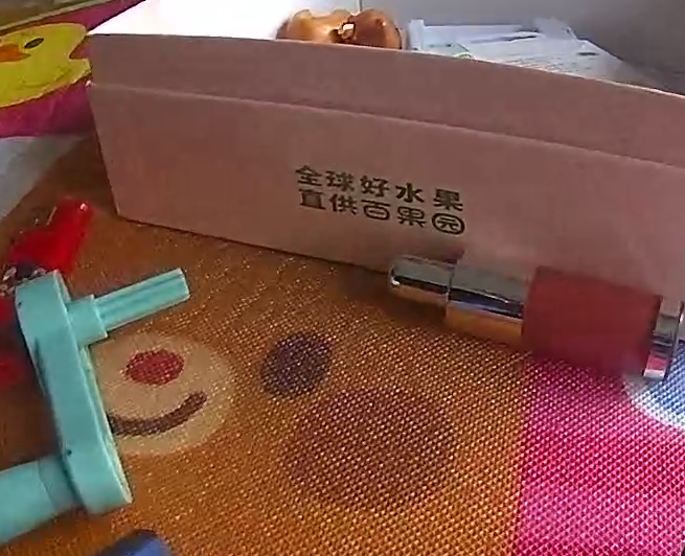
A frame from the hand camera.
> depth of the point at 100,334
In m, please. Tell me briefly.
The distance between the lens and the point at 100,334 is 0.189 m.
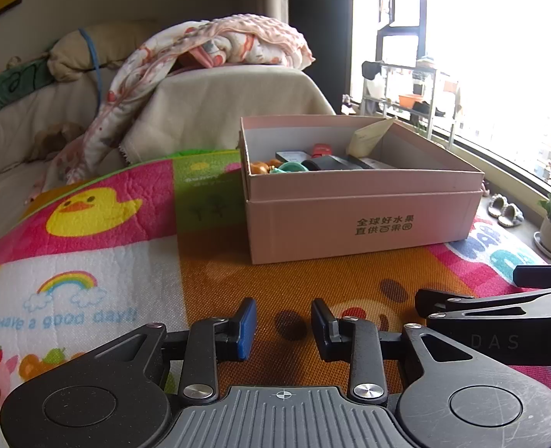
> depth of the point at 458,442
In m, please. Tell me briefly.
The distance between the lens and the point at 458,442 is 0.036 m.
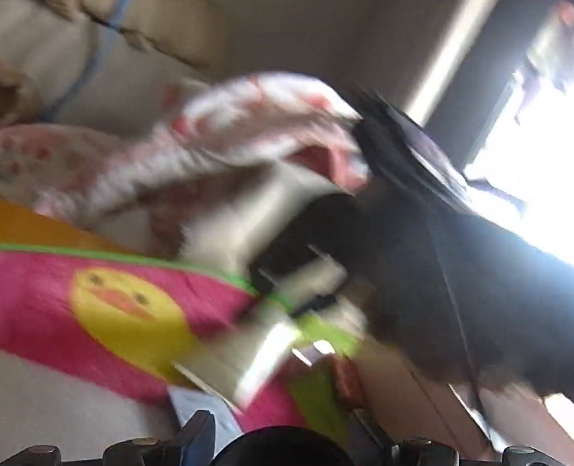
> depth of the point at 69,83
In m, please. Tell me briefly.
The distance between the lens and the point at 69,83 is 0.885 m.
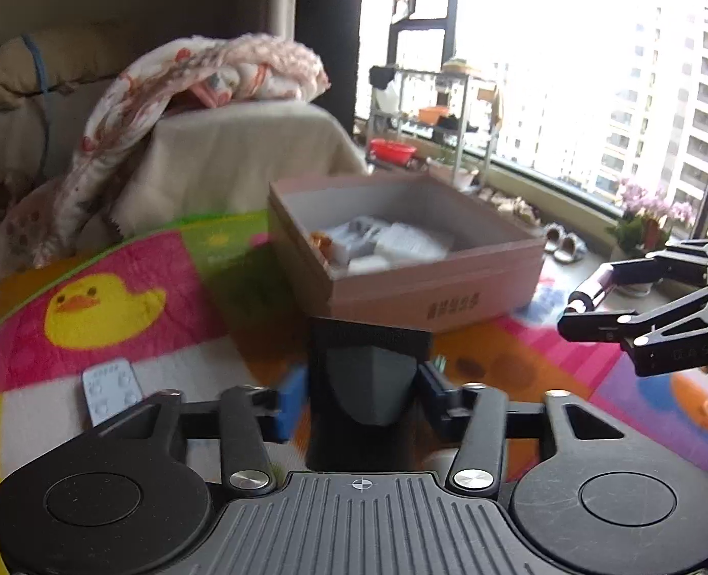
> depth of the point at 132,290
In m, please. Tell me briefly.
The distance between the lens and the point at 132,290 is 0.308 m.
